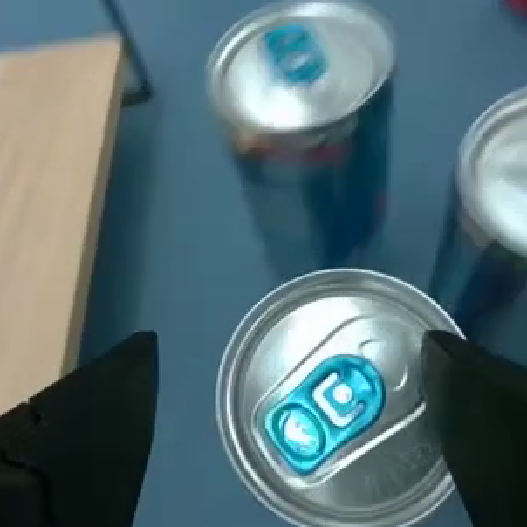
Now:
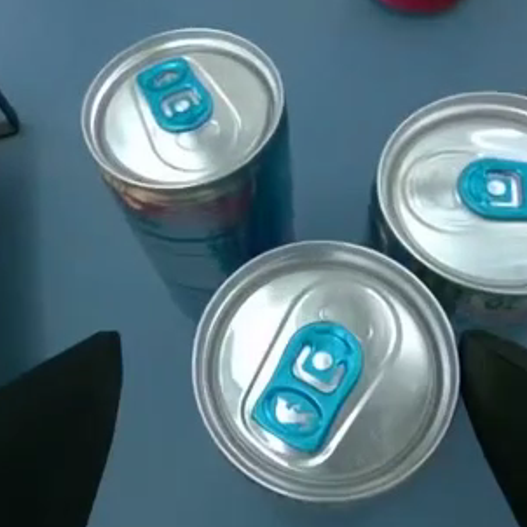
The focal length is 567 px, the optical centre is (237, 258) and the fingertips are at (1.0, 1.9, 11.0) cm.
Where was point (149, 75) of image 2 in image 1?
[272, 34]
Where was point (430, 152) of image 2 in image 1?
[521, 131]
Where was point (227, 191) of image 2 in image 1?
[324, 142]
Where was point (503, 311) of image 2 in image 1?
out of view
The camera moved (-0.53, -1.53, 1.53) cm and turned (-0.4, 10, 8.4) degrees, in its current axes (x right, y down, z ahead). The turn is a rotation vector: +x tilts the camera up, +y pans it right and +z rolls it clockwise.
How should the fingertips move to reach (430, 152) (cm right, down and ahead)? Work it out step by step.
Same point in image 1: (521, 131)
Lens distortion: small
Corrected for the turn = (521, 131) rotated by (0.4, -10, -8.4) degrees = (387, 104)
Shift in y = 104 - 152 = -48 px
Pixels from centre = 104 - 258 = -154 px
Depth = (focal length × move down - pixels from centre × move ahead) / shift = (567 × (-1.53) - (-154) × 1.53) / (-48) = (-867.51 - (-235.62)) / (-48) = -631.89 / (-48) = 13.2 cm
Right of the camera = (x - centre x) × depth / focal length = (430 - 237) × 13.2 / 567 = 4.5 cm
Down from the camera = (y - centre y) × depth / focal length = (152 - 258) × 13.2 / 567 = -2.5 cm
From the fingertips = (right, down, depth) - fingertips = (4.5, -2.5, 13.2) - (1.0, 1.9, 11.0) = (3.5, -4.4, 2.2) cm
Would closing now pinch that exact spot? no
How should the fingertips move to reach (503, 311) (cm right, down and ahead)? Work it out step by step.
Same point in image 1: out of view, so can't triangulate
Estimated depth ≈ 11.9 cm
Right of the camera = (x - centre x) × depth / focal length = (503 - 237) × 11.9 / 567 = 5.6 cm
Down from the camera = (y - centre y) × depth / focal length = (311 - 258) × 11.9 / 567 = 1.1 cm
From the fingertips = (right, down, depth) - fingertips = (5.6, 1.1, 11.9) - (1.0, 1.9, 11.0) = (4.6, -0.8, 0.9) cm
Would closing now pinch that exact spot? maybe
